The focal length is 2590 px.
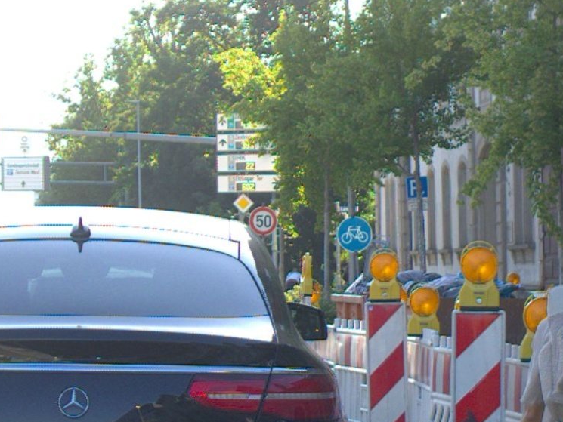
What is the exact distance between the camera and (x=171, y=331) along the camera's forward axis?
8472 mm

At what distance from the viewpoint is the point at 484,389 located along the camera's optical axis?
46.7ft

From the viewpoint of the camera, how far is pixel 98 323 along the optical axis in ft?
27.8

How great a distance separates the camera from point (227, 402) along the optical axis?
8.31m

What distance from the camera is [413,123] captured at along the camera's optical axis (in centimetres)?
4220

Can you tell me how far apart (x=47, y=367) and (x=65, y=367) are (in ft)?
0.19

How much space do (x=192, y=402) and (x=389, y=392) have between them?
9.82 metres

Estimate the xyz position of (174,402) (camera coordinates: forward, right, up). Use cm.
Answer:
(825, -34, -61)

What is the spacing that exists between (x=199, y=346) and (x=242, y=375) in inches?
6.7

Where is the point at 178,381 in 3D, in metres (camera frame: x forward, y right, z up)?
(8.23, -0.33, -0.54)

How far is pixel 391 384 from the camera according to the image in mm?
18082

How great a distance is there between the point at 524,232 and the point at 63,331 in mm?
46860

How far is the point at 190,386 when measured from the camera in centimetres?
831

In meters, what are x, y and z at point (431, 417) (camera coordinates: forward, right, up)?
(18.37, 1.06, -1.46)

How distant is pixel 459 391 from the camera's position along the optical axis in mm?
16583

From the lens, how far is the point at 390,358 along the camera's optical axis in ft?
59.2
